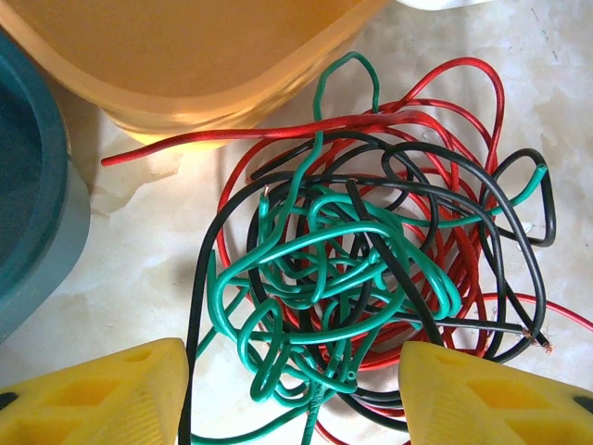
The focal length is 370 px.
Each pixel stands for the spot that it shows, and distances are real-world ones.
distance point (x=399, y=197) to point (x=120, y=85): 0.14 m
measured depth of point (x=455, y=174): 0.18 m
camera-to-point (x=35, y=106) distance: 0.09 m
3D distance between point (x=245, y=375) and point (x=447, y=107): 0.17 m
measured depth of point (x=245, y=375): 0.15 m
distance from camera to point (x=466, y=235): 0.17 m
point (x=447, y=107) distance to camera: 0.19 m
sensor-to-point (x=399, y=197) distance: 0.18 m
